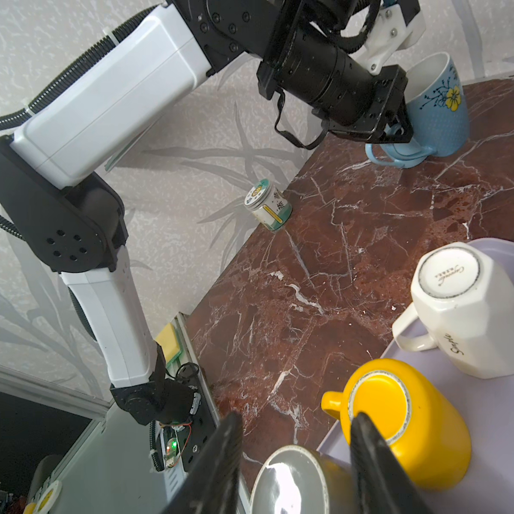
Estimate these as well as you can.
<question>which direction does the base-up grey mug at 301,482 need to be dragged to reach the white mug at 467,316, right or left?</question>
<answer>right</answer>
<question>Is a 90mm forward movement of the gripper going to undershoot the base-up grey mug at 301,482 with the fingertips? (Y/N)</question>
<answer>N</answer>
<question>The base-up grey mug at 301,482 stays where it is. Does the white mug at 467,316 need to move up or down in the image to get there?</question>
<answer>down</answer>
